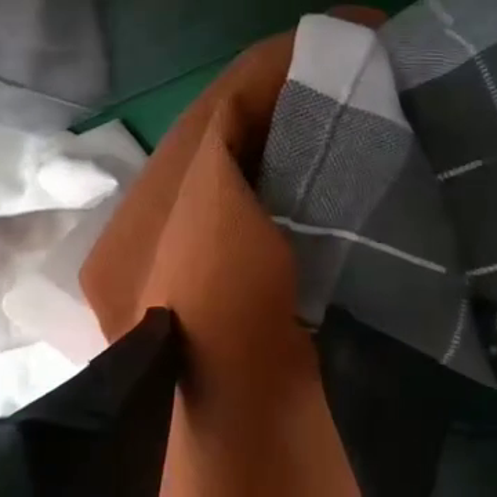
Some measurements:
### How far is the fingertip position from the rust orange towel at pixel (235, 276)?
0.019 m

